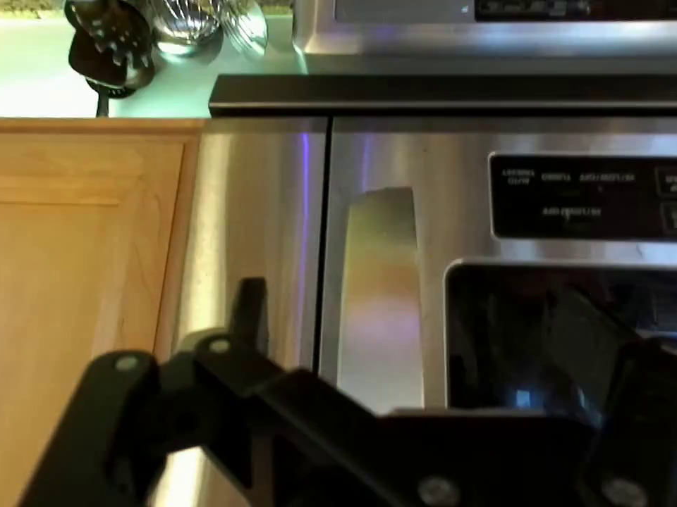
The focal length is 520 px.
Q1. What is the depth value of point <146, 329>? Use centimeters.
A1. 34.6

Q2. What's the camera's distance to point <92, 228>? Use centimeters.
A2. 38.2

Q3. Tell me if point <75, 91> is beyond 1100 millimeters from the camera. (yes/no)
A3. No

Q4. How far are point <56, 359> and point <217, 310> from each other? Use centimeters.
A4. 13.9

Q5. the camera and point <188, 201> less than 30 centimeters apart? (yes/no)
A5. No

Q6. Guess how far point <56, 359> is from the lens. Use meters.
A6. 0.350

